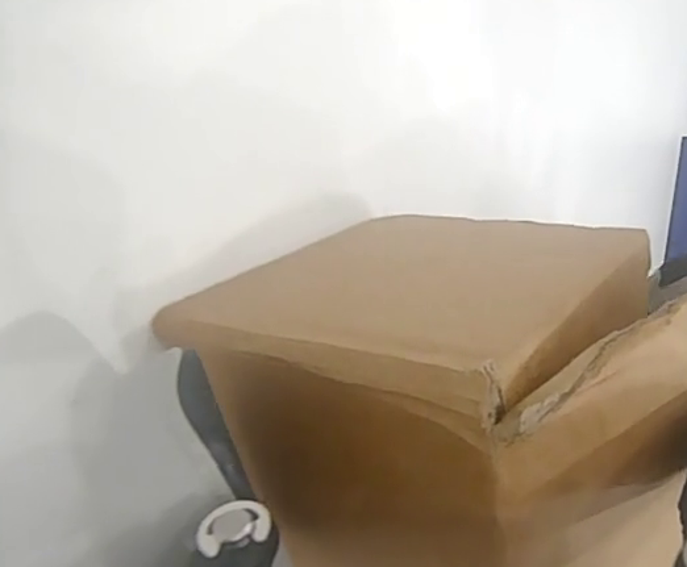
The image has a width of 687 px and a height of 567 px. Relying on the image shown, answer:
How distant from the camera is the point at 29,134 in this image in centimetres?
12.3

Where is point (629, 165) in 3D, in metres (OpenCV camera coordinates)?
(0.183, -0.079, 0.399)

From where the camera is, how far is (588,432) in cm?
10.4

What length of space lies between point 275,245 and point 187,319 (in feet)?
0.129

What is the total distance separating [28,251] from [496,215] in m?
0.178

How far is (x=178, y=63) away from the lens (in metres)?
0.145

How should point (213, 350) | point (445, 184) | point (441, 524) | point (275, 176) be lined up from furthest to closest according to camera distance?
1. point (445, 184)
2. point (275, 176)
3. point (213, 350)
4. point (441, 524)

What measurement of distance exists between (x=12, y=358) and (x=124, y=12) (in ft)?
0.218

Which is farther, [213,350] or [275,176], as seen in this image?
[275,176]

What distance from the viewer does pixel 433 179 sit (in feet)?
0.724

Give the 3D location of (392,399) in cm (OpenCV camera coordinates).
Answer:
(0.8, 1.9, 10.5)

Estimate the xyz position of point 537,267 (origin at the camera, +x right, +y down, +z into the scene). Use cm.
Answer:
(4.1, -0.4, 13.3)

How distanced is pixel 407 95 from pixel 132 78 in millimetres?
93

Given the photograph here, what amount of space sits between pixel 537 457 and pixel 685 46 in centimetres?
50.4

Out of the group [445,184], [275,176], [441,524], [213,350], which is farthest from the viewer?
[445,184]

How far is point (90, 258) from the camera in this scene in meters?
0.131

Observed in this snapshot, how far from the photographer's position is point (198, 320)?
0.131 m

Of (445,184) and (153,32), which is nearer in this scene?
(153,32)

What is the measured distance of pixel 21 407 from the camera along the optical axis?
0.121 meters

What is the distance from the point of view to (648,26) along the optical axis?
40.8 cm

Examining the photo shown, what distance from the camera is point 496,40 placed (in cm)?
24.9
